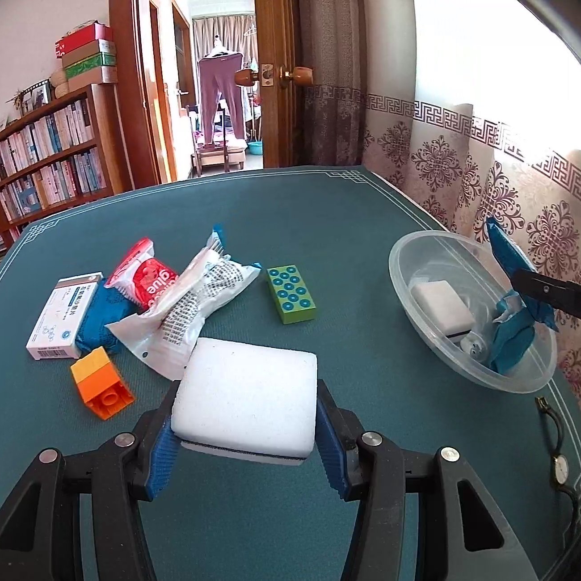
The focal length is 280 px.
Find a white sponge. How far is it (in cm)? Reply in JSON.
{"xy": [246, 396], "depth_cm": 9.6}
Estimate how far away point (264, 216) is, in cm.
36.5
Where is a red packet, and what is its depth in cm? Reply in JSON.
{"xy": [144, 277], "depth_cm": 22.9}
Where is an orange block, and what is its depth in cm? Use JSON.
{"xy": [101, 382], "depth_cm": 16.6}
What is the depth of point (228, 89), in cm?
179.8
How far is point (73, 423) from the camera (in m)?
0.17
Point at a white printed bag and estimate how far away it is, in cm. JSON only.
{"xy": [191, 313], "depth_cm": 20.1}
